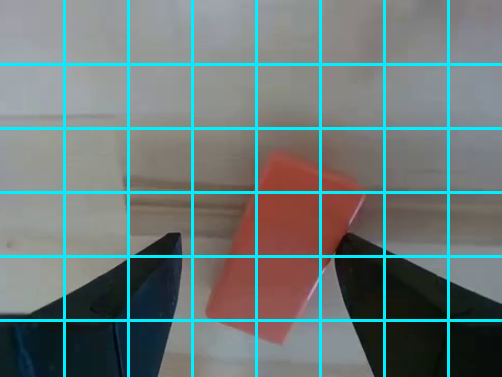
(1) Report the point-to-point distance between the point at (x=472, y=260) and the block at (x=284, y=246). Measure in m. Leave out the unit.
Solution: 0.069
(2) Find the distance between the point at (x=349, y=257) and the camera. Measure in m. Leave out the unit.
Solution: 0.098
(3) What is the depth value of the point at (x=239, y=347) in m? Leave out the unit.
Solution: 0.138
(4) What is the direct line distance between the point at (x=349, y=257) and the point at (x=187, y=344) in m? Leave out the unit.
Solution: 0.081
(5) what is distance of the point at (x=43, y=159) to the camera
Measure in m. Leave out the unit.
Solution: 0.115
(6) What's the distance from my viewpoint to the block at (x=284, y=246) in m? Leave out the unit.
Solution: 0.107
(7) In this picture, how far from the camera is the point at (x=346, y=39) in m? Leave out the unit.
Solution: 0.101
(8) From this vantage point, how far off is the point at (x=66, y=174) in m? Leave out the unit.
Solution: 0.116
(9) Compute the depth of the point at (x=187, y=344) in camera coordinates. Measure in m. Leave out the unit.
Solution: 0.138
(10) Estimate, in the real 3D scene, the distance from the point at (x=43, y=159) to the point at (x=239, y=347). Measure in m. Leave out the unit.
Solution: 0.105
